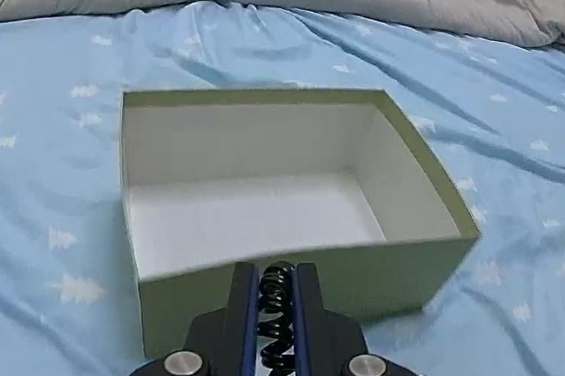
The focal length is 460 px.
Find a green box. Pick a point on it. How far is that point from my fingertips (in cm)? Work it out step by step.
Where the fingertips would meet: at (271, 278), depth ≈ 13.1 cm
Green box: at (325, 176), depth ≈ 47.0 cm
Forward = object depth - fingertip depth = 47.0 - 13.1 = 33.9 cm
Right of the fingertips ≈ 5.5 cm
Down from the fingertips ≈ -1.6 cm
Straight-line distance = √(forward² + right² + down²) = √(33.9² + 5.5² + (-1.6)²) = 34.4 cm
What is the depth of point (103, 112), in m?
0.489
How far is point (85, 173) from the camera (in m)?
0.420
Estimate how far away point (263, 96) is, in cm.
38.7
